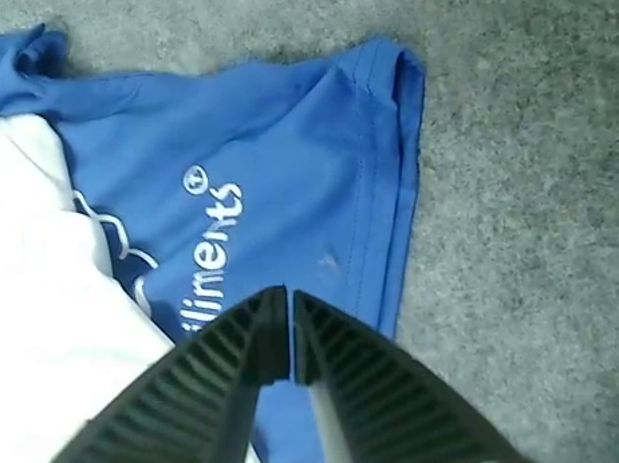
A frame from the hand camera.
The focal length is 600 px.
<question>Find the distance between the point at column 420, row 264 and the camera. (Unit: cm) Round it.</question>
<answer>27</answer>
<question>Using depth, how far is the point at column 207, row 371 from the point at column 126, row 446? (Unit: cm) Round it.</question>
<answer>2</answer>
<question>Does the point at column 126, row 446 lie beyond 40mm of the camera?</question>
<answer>Yes</answer>
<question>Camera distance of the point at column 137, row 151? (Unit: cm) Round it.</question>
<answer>28</answer>
